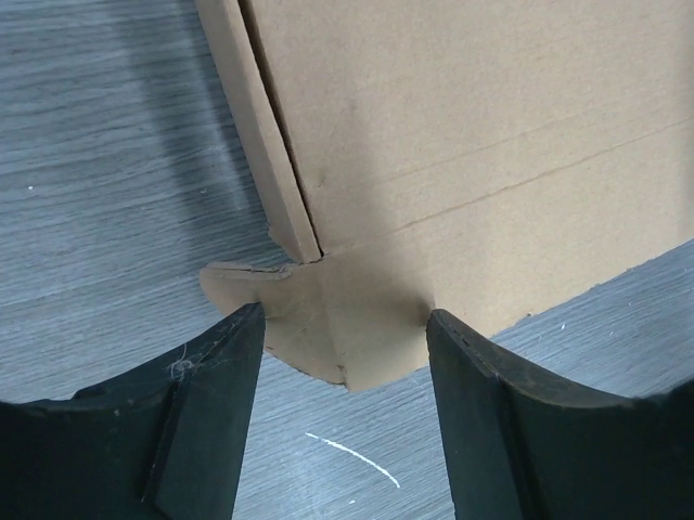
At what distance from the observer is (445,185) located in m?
0.138

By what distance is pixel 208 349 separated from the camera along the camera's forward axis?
0.330ft

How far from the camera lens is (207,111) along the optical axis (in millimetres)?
163

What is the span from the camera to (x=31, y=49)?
0.455 feet

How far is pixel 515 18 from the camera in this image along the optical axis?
132 millimetres

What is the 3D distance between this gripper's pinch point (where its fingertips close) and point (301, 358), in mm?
23

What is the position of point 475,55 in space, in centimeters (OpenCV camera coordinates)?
(4.0, -6.4, 13.0)

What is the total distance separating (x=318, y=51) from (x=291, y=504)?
0.221 metres

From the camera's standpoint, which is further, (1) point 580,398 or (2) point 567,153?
(2) point 567,153

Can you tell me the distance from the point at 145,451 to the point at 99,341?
12.7cm

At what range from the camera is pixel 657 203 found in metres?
0.177

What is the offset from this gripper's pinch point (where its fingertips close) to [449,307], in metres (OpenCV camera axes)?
(0.039, -0.001, 0.004)

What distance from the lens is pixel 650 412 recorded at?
0.042 meters

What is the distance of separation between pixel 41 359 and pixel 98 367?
0.020m

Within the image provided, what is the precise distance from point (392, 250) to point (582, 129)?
8.5 cm

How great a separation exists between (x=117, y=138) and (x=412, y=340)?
13.0cm

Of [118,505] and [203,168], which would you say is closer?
[118,505]

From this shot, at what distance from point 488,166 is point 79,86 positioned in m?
0.144

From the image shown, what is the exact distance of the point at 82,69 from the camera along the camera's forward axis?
0.145 metres

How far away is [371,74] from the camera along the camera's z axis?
0.395ft

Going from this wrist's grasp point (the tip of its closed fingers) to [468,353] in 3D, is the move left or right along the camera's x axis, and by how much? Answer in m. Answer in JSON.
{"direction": "right", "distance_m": 0.031}

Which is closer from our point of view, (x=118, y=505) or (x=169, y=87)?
(x=118, y=505)

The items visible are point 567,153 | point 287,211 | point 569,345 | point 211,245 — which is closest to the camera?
point 287,211

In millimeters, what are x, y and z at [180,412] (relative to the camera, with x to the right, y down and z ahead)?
(-31, 28, 77)

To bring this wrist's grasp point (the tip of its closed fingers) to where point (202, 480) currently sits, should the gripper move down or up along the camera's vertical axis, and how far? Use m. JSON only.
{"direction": "down", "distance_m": 0.029}

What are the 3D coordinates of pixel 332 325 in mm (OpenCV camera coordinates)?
(-5, 21, 140)

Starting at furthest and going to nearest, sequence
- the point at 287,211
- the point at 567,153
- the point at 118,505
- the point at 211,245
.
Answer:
1. the point at 211,245
2. the point at 567,153
3. the point at 287,211
4. the point at 118,505
